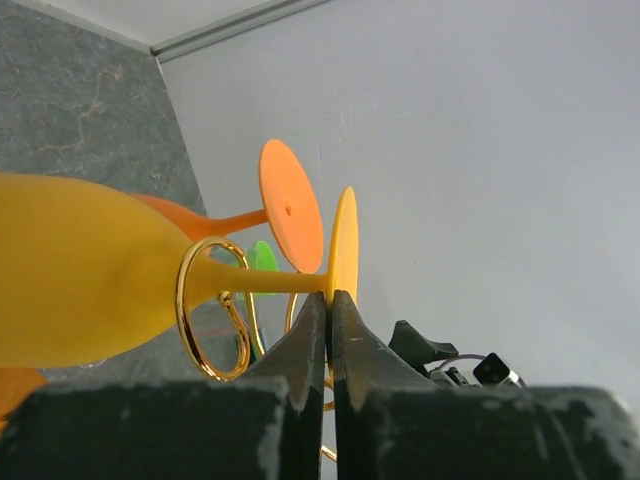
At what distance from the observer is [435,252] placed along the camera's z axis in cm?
84.2

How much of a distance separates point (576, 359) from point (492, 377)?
1.326 ft

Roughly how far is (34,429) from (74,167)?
0.62 metres

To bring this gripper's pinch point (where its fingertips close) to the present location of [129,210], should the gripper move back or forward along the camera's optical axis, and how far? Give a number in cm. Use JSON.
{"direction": "forward", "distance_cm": 2.4}

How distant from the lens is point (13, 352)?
156 mm

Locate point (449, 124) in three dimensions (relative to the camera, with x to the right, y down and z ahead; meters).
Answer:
(0.241, -0.214, 0.792)

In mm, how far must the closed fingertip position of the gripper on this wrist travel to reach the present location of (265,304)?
807

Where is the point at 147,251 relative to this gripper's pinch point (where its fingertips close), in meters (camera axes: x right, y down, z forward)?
(-0.068, -0.015, 0.014)

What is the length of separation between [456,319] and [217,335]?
0.47 meters

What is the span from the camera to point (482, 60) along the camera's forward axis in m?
0.76

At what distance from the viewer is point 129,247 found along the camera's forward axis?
0.528 ft

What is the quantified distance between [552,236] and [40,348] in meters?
0.83

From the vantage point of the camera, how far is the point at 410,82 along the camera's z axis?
2.598ft

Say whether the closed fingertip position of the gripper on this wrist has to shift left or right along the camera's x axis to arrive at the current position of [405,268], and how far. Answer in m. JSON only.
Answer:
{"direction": "right", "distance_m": 0.167}

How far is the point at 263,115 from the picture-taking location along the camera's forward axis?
33.73 inches

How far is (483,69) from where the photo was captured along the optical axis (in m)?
0.76

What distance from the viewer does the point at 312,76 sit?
824 millimetres

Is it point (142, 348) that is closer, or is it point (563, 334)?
point (142, 348)

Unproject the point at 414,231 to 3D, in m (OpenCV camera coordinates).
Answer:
(0.186, -0.017, 0.842)

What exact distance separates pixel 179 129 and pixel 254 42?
221mm

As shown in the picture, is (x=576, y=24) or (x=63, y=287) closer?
(x=63, y=287)

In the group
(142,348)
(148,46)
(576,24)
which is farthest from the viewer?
(148,46)

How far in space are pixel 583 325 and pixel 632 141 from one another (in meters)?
0.35

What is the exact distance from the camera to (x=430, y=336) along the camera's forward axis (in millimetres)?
875

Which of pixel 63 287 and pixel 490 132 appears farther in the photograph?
pixel 490 132

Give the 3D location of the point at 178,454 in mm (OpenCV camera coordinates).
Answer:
(-10, 15, 30)

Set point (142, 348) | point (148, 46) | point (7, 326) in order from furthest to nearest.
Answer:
point (148, 46)
point (142, 348)
point (7, 326)
